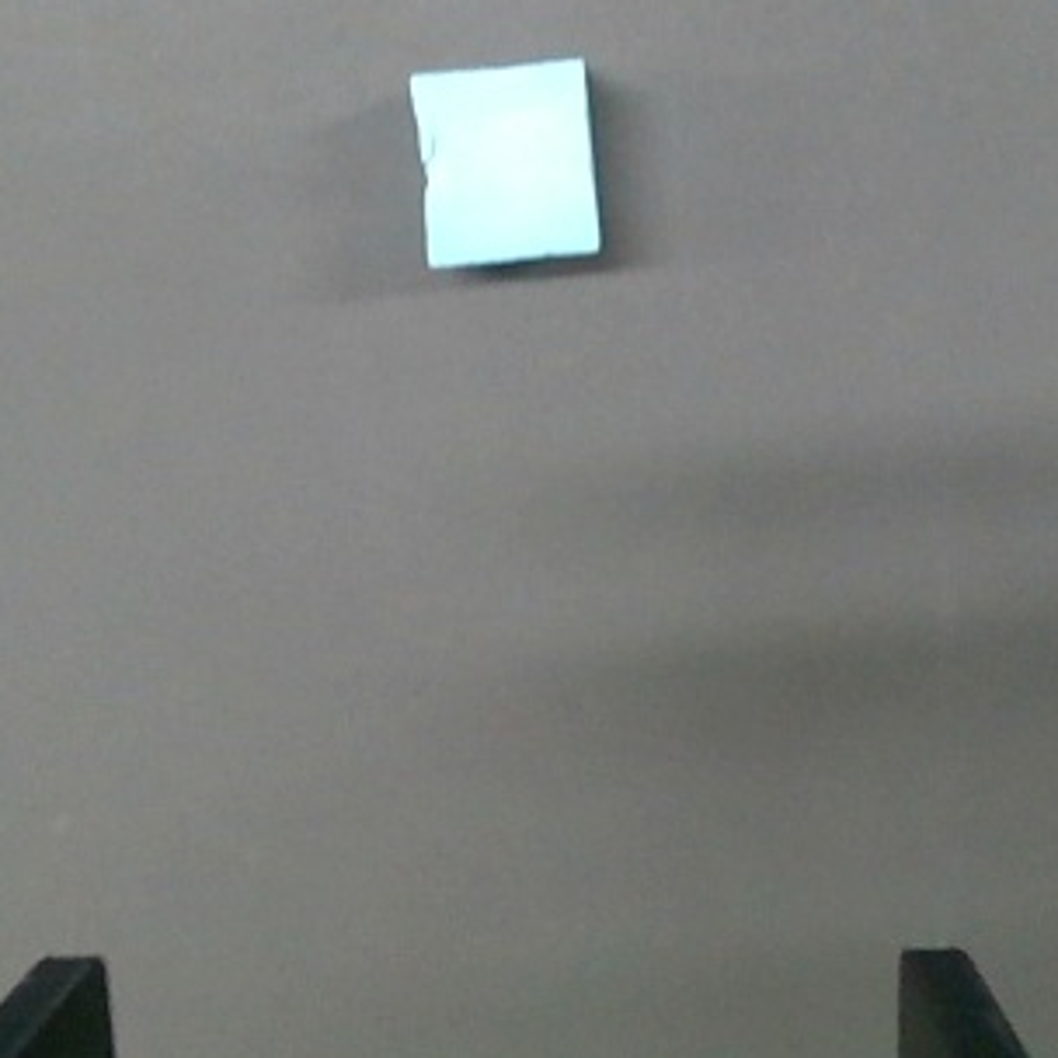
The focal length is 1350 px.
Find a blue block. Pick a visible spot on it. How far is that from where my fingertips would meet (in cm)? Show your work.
Where the fingertips would meet: at (510, 1040), depth ≈ 16.4 cm
Blue block: at (509, 200), depth ≈ 45.6 cm
Forward = object depth - fingertip depth = 45.6 - 16.4 = 29.2 cm
Right of the fingertips ≈ -1.9 cm
Down from the fingertips ≈ -17.4 cm
Distance = √(forward² + right² + down²) = √(29.2² + (-1.9)² + (-17.4)²) = 34.0 cm
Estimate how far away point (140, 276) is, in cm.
51.0
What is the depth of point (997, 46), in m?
0.491
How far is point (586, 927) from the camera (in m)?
0.588
